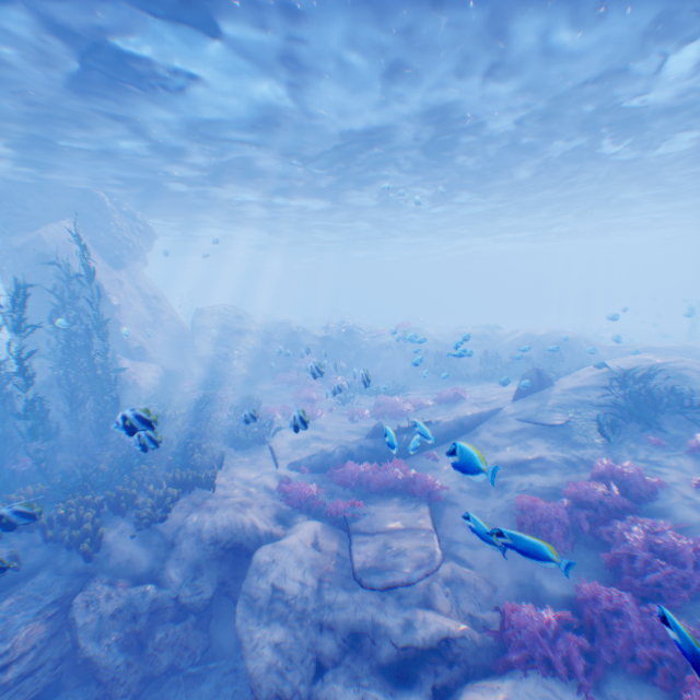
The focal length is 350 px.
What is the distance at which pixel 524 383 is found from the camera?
13461 millimetres

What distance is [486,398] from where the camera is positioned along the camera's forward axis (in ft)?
49.1

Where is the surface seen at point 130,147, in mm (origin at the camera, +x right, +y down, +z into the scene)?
(-9560, -8845, 15258)

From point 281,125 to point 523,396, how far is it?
46.8 feet

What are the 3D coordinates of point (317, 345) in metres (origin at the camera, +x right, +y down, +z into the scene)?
(-2.29, -0.35, 24.86)

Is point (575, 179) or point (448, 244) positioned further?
point (448, 244)

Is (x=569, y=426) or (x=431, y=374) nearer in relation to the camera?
(x=569, y=426)

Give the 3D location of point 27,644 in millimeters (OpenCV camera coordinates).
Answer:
(-6144, 5622, 6676)

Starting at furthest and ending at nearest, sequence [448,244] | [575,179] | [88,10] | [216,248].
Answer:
[448,244] > [216,248] > [575,179] > [88,10]

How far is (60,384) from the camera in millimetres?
14719

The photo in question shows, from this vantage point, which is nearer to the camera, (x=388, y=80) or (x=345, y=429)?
(x=388, y=80)

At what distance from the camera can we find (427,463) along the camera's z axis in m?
11.7

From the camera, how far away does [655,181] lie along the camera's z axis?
23938mm

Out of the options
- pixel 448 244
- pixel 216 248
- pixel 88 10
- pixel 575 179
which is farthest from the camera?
pixel 448 244

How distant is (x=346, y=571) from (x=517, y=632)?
11.4ft

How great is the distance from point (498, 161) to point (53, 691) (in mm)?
25146

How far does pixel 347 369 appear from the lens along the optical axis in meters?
25.5

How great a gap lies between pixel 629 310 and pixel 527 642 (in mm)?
90060

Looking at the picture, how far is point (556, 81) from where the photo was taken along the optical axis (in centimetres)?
1172

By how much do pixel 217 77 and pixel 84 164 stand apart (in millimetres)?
10772

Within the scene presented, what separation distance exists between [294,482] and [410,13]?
12.8m

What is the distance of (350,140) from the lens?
15.6 metres

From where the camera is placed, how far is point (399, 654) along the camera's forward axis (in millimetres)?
6543
